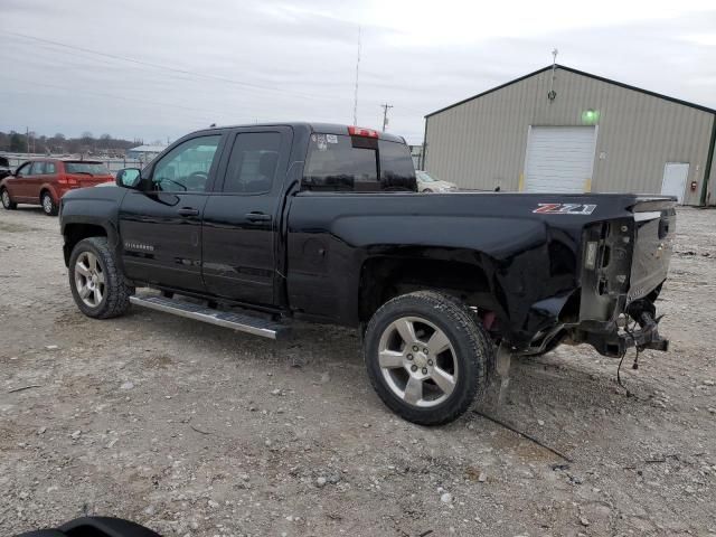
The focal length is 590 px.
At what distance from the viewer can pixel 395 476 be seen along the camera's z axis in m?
3.14

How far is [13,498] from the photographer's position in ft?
9.28

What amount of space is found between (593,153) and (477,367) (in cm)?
2774

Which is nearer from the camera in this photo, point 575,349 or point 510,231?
point 510,231

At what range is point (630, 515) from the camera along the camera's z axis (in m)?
2.84

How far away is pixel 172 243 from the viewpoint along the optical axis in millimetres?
5020

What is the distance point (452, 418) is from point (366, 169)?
89.7 inches

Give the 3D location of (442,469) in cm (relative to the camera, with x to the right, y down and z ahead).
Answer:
(46, 110, 322)

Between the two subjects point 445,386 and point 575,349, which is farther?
point 575,349

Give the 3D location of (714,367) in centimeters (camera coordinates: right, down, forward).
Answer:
(292, 81, 484)

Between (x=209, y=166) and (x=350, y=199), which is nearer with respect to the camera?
(x=350, y=199)

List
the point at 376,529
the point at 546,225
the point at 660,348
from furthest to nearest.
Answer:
the point at 660,348
the point at 546,225
the point at 376,529

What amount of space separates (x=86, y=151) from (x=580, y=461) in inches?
2123

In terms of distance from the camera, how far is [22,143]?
67.1 m

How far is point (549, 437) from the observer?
3.63 meters

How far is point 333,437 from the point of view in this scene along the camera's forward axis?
3539mm

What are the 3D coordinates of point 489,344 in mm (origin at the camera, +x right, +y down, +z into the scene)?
(792, 455, 3553)

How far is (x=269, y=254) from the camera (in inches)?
171

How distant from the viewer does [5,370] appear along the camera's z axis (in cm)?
441

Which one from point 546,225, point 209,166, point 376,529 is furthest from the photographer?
point 209,166

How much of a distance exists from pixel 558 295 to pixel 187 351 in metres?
3.16

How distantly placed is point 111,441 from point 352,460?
1.40 metres

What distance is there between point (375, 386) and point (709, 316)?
4505mm
